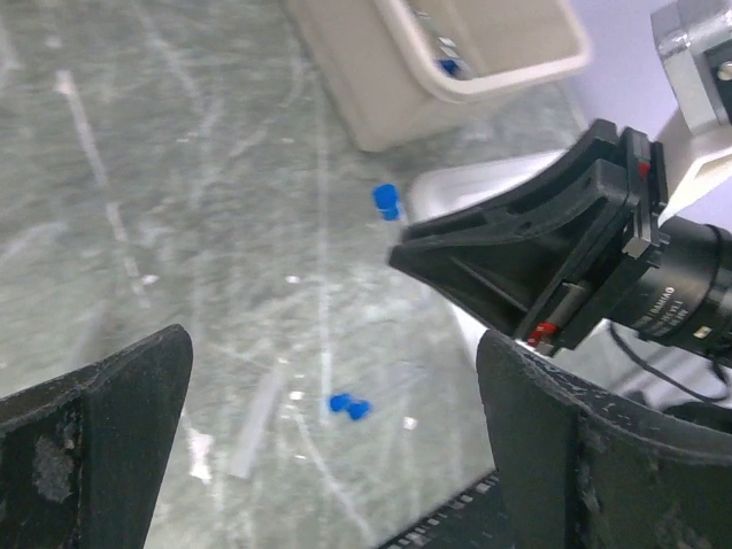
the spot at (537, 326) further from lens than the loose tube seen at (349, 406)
No.

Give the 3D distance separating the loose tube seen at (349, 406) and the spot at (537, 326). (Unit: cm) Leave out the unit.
20.5

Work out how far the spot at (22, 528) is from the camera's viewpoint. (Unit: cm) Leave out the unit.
7.2

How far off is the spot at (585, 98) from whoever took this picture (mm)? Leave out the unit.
726

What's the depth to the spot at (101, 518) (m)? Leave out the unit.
0.095

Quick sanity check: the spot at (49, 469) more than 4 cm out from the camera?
Yes.

